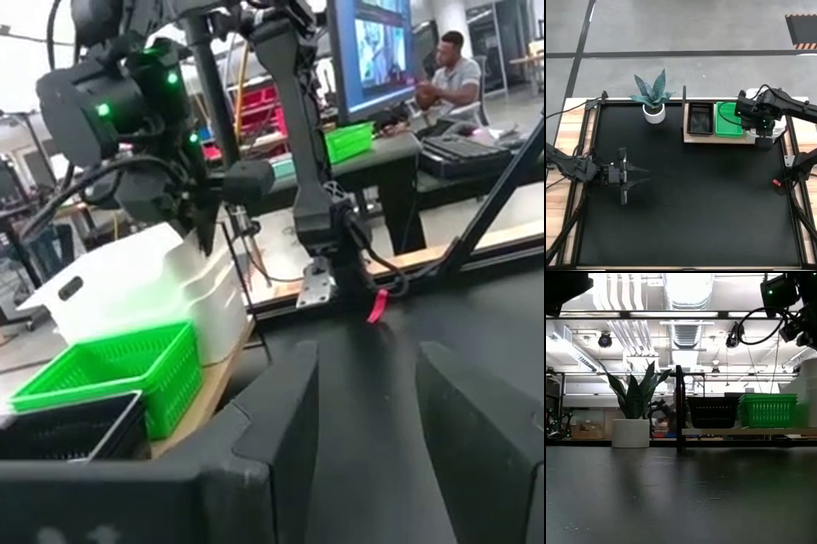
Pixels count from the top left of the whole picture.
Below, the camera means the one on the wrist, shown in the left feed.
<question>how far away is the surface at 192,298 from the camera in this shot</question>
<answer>That's 53.8 centimeters.</answer>
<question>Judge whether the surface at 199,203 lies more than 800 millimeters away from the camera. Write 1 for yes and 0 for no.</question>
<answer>0</answer>
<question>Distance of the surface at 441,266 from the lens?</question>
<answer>Roughly 66.2 centimeters from the viewpoint.</answer>
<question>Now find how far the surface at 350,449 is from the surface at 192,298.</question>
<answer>Looks like 22.9 centimeters.</answer>
